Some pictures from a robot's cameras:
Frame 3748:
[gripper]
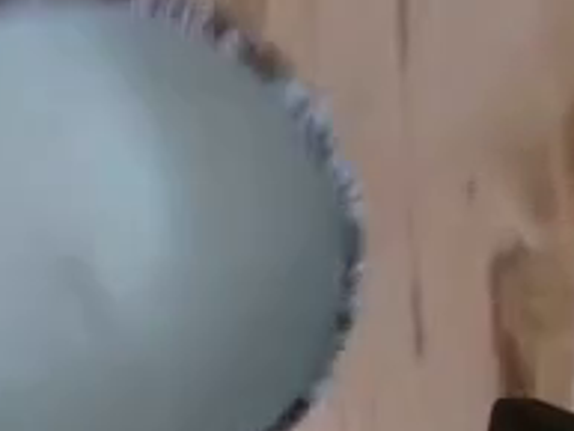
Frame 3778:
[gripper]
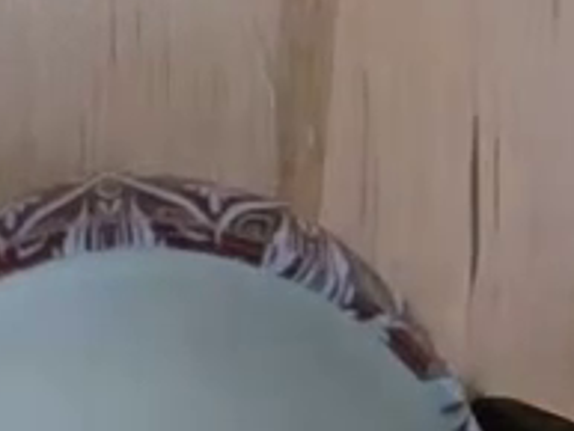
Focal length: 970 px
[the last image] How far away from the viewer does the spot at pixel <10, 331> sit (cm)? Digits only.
7.9
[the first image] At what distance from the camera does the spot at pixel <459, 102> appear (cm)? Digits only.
13.7
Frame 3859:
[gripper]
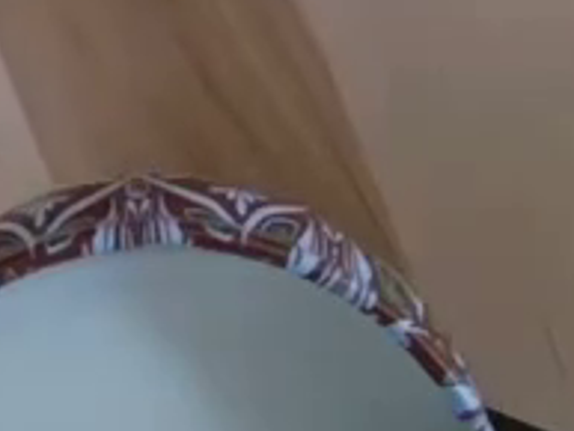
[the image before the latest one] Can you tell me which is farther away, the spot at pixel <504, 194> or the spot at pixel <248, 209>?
spot at pixel <504, 194>
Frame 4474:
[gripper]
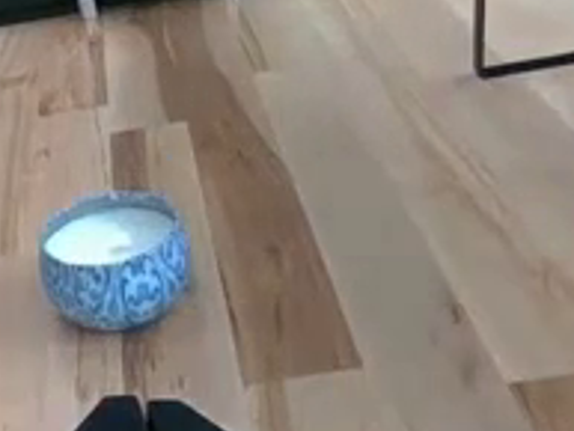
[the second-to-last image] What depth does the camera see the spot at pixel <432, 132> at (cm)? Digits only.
15.0
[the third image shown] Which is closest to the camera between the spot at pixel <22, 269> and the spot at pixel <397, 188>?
spot at pixel <22, 269>
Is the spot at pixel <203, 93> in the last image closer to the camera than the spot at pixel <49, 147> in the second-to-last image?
No.
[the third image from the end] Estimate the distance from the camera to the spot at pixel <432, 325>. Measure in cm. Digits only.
11.7
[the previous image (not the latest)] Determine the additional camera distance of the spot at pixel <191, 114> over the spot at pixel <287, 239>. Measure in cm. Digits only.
6.1
